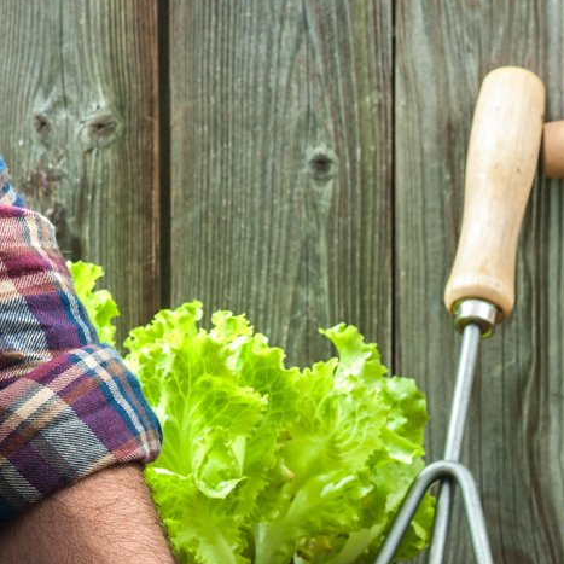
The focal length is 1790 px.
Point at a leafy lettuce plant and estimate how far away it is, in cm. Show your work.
Position in the image: (272, 447)
Endpoints: (71, 271), (419, 551)
Span in pixels = √((419 − 71)² + (551 − 271)²) = 447 px
Real span ≈ 21.1 cm
Depth = focal length × real span ÷ span in pixels = 1790 × 21.1 ÷ 447 = 84.5 cm
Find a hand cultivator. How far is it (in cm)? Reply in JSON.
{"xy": [477, 319], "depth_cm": 87.9}
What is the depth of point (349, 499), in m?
0.852
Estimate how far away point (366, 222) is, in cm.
96.6
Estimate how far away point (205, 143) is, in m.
0.961
